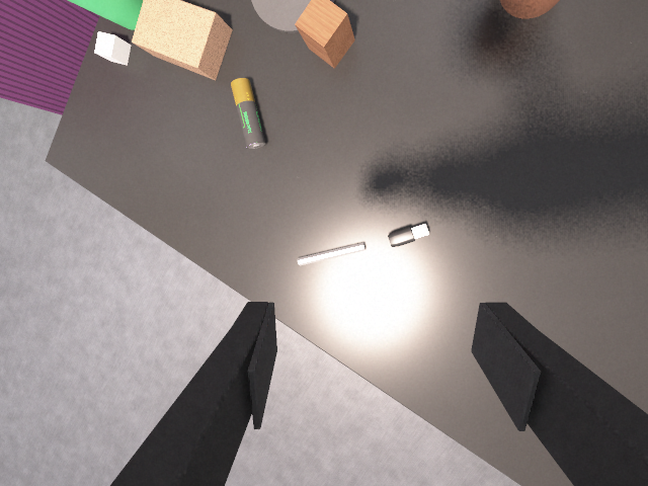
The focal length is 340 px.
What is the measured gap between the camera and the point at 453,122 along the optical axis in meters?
0.336

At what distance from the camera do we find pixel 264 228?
0.390 metres

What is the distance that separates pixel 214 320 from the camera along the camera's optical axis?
4.915 ft

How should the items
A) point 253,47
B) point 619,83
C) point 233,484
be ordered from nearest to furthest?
point 619,83 < point 253,47 < point 233,484

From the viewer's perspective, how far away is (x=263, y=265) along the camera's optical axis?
39.5 cm

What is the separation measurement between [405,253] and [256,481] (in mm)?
1608

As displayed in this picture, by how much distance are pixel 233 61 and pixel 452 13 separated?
230 mm

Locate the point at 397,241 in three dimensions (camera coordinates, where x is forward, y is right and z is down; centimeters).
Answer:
(34.5, 7.4, -0.2)

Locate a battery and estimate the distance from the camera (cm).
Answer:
(248, 112), 36.2 cm

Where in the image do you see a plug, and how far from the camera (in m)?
[407, 235], 0.342 m

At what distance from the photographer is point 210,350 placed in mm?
1516

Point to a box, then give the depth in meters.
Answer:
[182,34], 0.355 meters

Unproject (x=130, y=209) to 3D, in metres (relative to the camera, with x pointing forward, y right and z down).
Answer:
(0.430, -0.243, -0.042)

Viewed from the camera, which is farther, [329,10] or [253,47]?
[253,47]

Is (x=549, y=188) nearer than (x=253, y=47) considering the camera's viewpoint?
Yes

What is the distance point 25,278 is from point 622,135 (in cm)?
228.2

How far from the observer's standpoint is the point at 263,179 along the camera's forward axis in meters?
0.386

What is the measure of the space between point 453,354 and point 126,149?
0.448 metres

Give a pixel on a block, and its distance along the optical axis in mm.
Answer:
(326, 30), 309 mm

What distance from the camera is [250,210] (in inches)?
15.46

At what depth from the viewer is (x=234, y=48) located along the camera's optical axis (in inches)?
14.97
